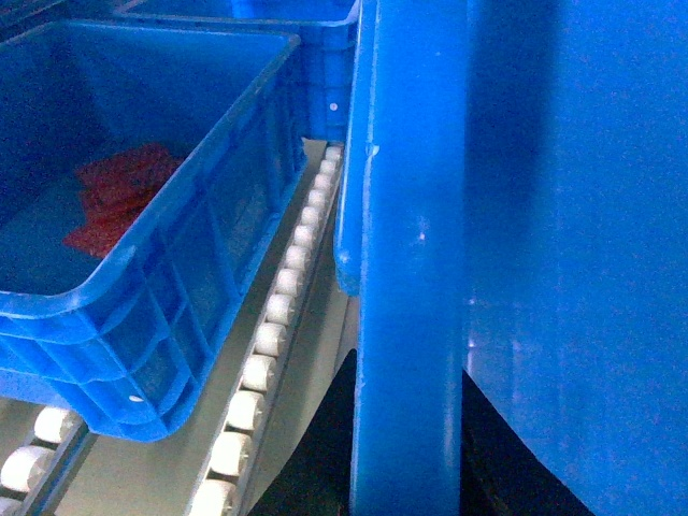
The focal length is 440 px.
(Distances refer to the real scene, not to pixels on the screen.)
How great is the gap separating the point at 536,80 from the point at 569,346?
13.7 cm

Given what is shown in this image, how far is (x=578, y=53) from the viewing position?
0.694 ft

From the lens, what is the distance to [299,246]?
1.676ft

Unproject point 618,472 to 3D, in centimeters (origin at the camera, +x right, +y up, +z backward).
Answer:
(12.4, -9.6, -20.1)

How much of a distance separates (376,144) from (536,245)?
0.584ft

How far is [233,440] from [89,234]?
12.00 inches

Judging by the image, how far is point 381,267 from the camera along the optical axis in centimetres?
6.7

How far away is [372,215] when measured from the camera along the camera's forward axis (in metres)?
0.069

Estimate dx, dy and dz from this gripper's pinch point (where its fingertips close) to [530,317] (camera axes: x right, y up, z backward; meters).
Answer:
(0.081, -0.003, -0.121)

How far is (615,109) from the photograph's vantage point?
209 millimetres

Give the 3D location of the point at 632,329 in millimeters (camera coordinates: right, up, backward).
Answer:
(132, -29, -204)

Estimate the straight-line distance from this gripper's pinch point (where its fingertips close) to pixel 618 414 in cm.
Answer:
16.1

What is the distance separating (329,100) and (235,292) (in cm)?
30.1

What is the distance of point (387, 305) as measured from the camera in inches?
2.60

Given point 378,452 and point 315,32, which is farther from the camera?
point 315,32

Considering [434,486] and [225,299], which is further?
[225,299]

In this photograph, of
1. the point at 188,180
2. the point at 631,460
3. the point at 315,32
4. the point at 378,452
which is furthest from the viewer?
the point at 315,32

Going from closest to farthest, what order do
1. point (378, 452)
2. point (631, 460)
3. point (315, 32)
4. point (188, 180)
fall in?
point (378, 452) < point (631, 460) < point (188, 180) < point (315, 32)

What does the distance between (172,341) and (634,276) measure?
29.0 centimetres

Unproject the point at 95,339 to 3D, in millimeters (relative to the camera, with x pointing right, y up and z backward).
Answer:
(-150, -41, -250)

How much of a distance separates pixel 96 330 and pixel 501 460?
0.239 metres

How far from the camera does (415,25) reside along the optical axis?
0.076 m

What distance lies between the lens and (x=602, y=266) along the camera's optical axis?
21.2cm

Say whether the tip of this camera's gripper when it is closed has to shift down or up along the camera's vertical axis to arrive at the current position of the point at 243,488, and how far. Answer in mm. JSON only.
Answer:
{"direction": "down", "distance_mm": 147}

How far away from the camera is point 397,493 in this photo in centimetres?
6.2

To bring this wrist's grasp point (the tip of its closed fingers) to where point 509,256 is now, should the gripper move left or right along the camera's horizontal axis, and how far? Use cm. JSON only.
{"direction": "right", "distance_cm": 7.2}

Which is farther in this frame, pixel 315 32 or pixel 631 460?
pixel 315 32
